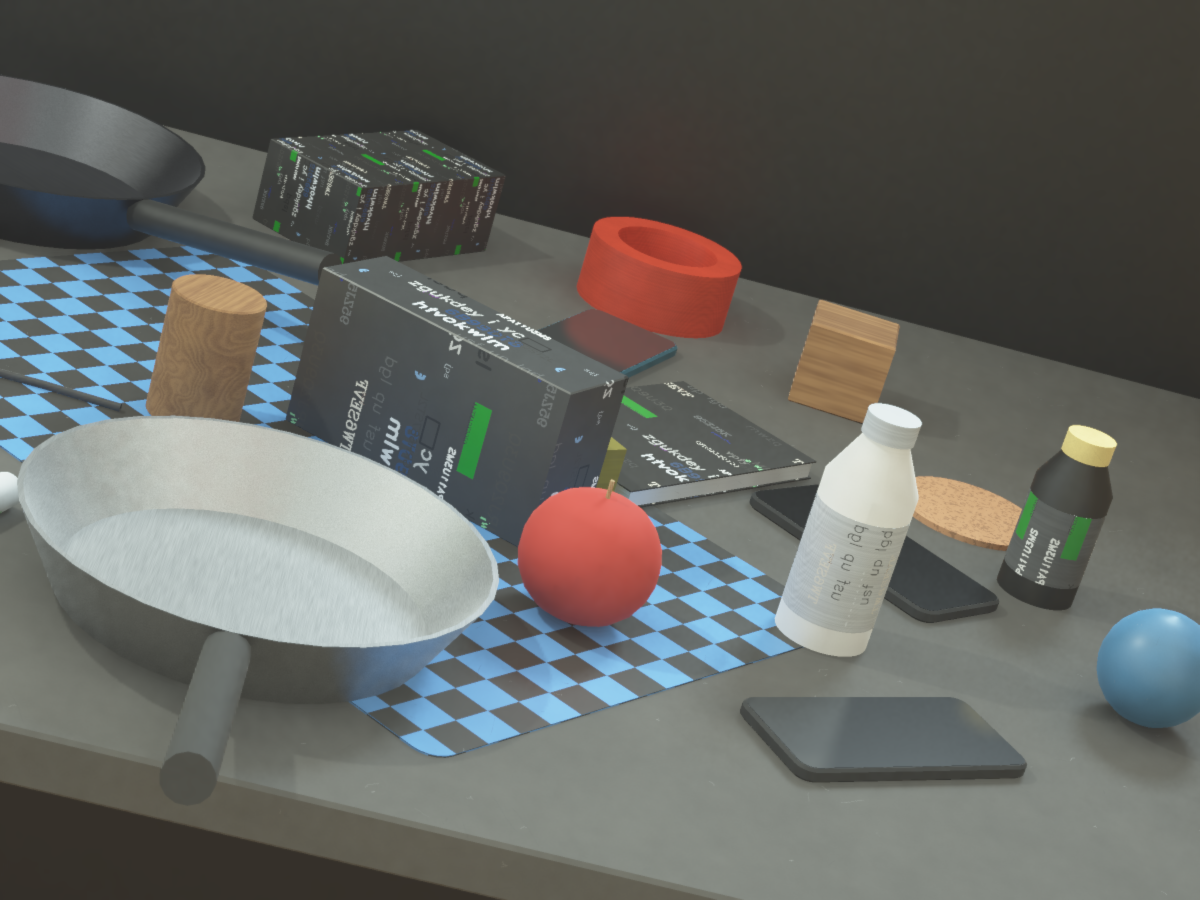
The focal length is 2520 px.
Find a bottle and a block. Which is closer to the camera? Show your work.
Bottle: pixel (853, 537), depth ~ 136.0 cm
Block: pixel (844, 362), depth ~ 173.7 cm
Compare the depths: 136.0 < 173.7
Closer: bottle
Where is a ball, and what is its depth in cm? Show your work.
Location: (1152, 668)
Endpoints: (1148, 609), (1148, 726)
Span in pixels = 726 - 609 = 117 px
Actual span ~ 6.5 cm
Depth = focal length * actual span / span in pixels = 2520 * 6.5 / 117 = 140.0 cm
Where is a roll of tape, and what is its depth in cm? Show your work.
Location: (658, 277)
Endpoints: (585, 255), (730, 299)
Span in pixels = sqrt((730 - 585)**2 + (299 - 255)**2) = 152 px
Actual span ~ 11.0 cm
Depth = focal length * actual span / span in pixels = 2520 * 11.0 / 152 = 182.4 cm
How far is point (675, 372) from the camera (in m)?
1.74
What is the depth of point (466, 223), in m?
1.84
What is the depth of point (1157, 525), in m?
1.73
